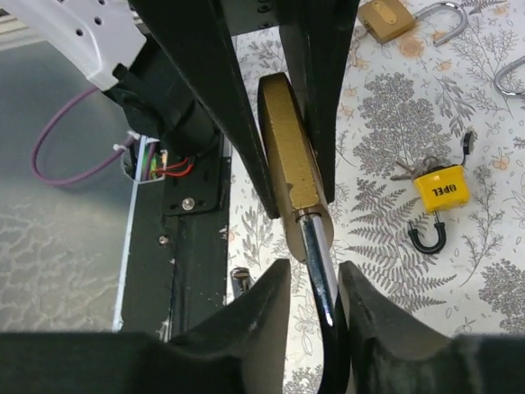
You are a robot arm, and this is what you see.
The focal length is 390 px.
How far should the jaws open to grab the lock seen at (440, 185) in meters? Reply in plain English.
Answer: Around 0.044 m across.
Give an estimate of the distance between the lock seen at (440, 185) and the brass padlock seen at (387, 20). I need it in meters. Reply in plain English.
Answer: Best guess: 0.250 m.
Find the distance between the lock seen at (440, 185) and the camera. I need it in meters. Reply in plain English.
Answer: It's about 0.380 m away.
